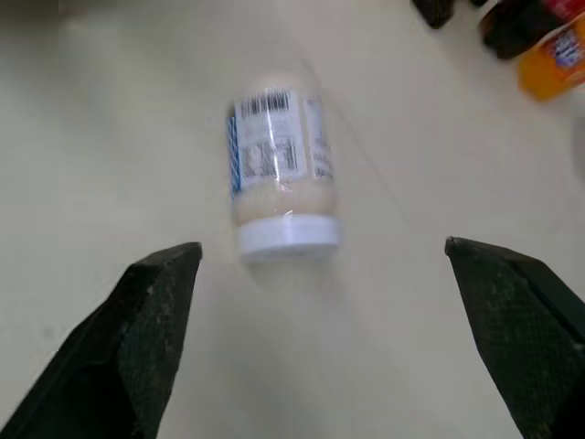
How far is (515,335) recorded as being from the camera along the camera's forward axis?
0.234 ft

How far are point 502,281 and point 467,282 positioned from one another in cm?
1.5

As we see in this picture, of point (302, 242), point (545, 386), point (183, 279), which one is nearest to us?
point (545, 386)

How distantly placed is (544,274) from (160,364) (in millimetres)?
79

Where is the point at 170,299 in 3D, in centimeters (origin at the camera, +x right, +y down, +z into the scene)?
(-2.6, 1.7, 7.8)

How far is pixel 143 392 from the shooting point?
66 mm

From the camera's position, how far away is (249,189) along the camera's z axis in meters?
0.185

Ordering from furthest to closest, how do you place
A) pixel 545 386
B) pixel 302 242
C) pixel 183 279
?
pixel 302 242, pixel 183 279, pixel 545 386

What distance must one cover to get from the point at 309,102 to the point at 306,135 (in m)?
0.020

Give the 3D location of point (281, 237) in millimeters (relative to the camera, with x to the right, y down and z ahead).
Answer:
(-3, 9, 177)

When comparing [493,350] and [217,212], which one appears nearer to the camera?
[493,350]

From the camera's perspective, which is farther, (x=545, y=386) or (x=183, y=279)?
(x=183, y=279)

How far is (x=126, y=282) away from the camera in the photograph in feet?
0.233

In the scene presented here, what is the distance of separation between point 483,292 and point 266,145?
0.129m

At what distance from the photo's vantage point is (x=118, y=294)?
0.224 ft

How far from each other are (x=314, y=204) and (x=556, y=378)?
0.131 m

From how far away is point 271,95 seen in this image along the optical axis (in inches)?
7.40

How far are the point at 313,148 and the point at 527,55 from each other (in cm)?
34.0

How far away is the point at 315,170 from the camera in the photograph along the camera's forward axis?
0.611 ft

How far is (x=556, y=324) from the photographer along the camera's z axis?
6.1 centimetres

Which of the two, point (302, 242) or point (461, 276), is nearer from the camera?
point (461, 276)

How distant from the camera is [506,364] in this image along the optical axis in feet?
0.244

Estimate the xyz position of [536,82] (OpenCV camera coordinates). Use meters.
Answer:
(0.272, -0.151, 0.392)
